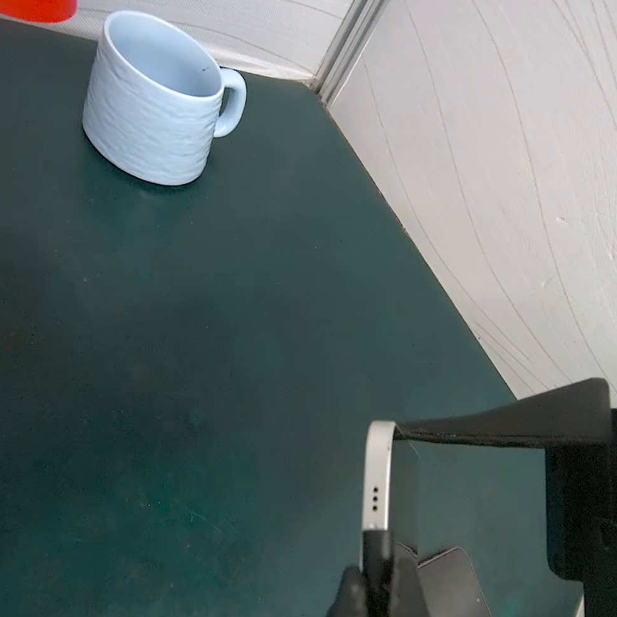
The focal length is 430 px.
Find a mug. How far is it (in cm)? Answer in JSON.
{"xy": [155, 118], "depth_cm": 33.5}
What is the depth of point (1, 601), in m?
0.21
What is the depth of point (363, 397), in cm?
41.0
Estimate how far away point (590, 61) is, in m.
0.47
